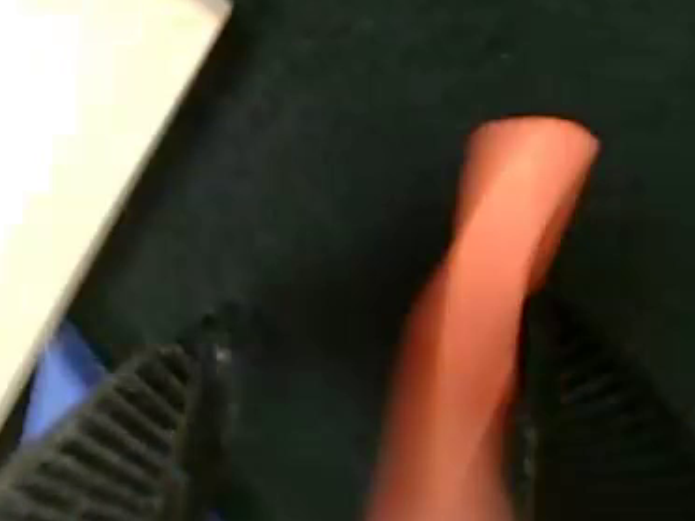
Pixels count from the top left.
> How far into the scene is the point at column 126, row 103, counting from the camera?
It's 0.102 metres away.
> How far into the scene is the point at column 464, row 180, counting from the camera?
It's 0.112 metres away.
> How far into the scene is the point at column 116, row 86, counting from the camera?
It's 0.101 metres away.
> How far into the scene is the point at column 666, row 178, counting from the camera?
It's 0.112 metres away.
